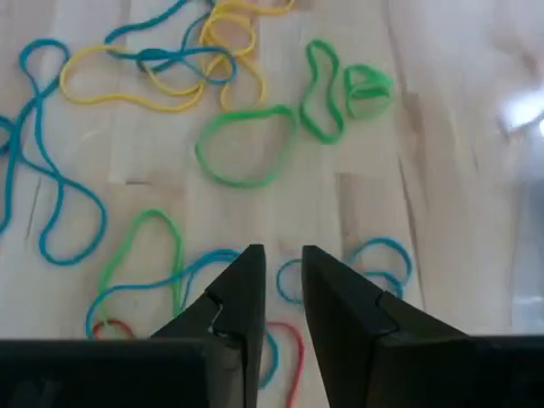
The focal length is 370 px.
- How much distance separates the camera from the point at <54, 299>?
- The distance from the camera to the point at <54, 299> is 17.2 cm.
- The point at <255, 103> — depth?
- Seen from the camera, the point at <255, 103> lies at a depth of 23.2 cm.
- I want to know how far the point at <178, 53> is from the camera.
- The camera's distance to the point at <178, 53> comes out to 23.4 cm.
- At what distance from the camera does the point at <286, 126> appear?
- The scene depth at the point at <286, 126> is 23.1 cm.
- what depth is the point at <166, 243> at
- The picture puts the point at <166, 243> at a depth of 19.2 cm.
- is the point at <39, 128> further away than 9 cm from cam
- yes
